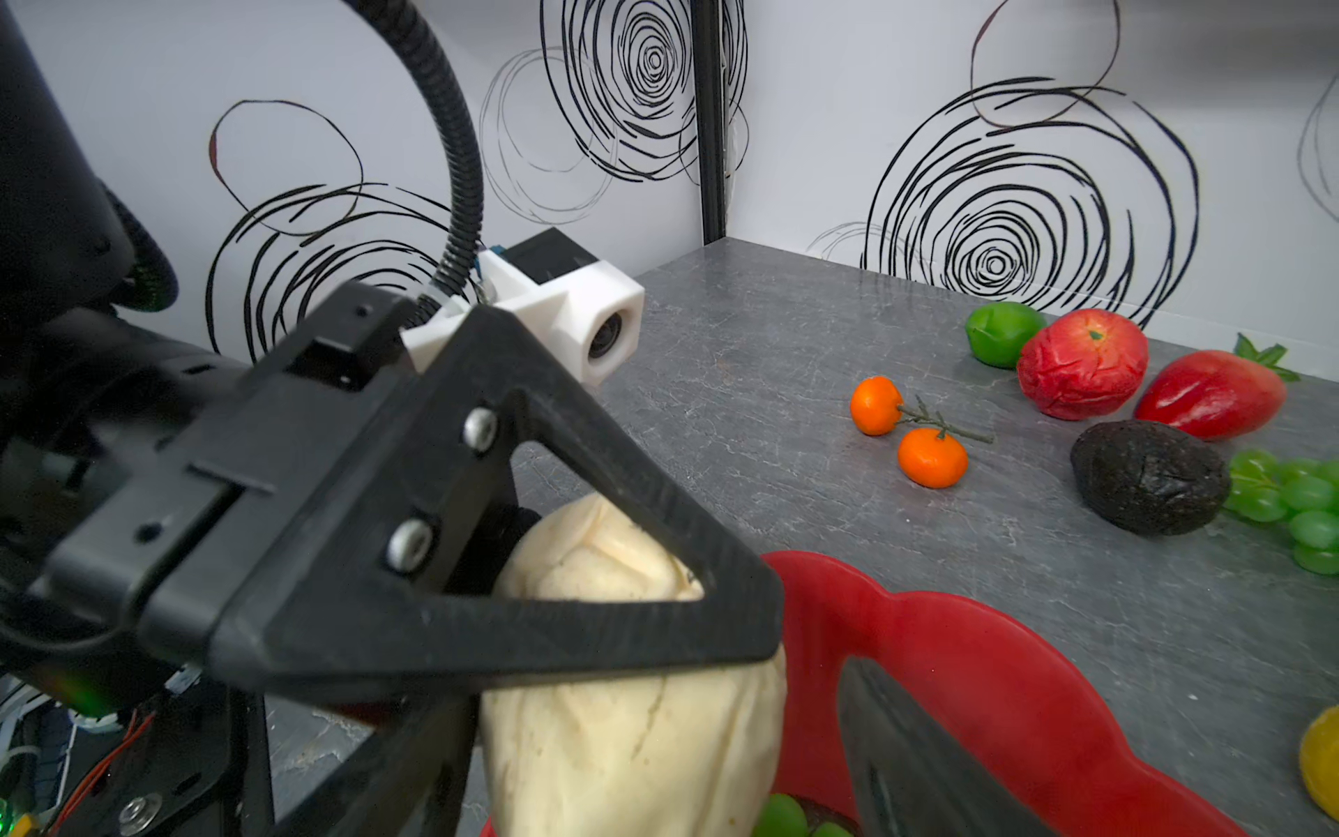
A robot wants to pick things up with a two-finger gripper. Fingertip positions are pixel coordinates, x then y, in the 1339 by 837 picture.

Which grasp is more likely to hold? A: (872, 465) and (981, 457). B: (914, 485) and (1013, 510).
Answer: A

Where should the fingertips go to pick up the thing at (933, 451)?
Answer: [[882, 453], [982, 483]]

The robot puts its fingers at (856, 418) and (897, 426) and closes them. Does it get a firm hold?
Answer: No

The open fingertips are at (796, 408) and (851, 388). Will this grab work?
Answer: No

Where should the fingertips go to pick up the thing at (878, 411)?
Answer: [[836, 414], [919, 430]]

